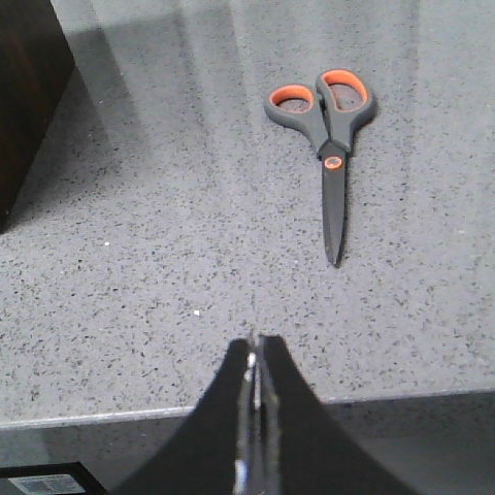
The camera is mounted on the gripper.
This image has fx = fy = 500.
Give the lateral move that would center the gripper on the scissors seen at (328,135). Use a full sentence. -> For the fingers to line up with the scissors seen at (328,135), the hand should shift 52 millimetres to the right.
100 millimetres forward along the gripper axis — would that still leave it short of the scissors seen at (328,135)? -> yes
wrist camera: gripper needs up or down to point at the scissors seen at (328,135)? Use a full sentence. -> In the camera picture, the jaws need to travel toward the scissors seen at (328,135) by going up.
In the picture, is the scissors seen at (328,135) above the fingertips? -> Yes.
